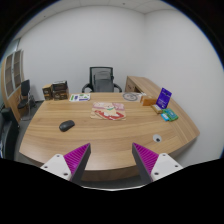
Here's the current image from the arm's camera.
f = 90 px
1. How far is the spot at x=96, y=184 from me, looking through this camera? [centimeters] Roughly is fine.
around 74 centimeters
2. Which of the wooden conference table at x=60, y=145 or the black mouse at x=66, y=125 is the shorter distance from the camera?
the wooden conference table
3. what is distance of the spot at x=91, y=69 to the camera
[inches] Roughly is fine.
around 55 inches
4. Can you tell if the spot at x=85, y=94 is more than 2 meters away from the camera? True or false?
false
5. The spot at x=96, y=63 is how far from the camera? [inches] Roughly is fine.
around 64 inches
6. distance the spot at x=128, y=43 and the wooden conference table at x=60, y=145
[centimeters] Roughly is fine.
around 203 centimeters
